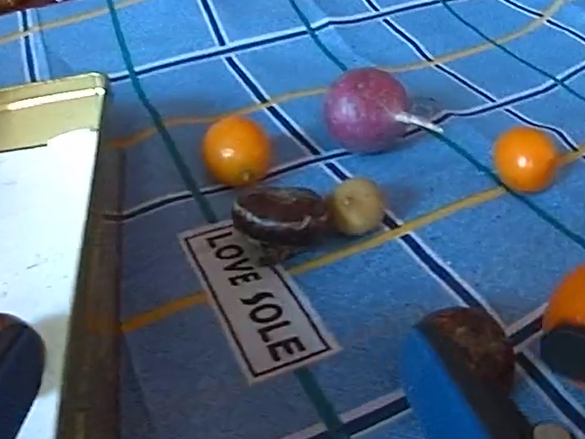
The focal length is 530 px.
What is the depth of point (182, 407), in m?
0.17
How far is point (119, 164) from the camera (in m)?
0.29
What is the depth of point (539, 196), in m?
0.24
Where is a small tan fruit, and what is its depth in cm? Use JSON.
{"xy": [354, 204], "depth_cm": 22.7}
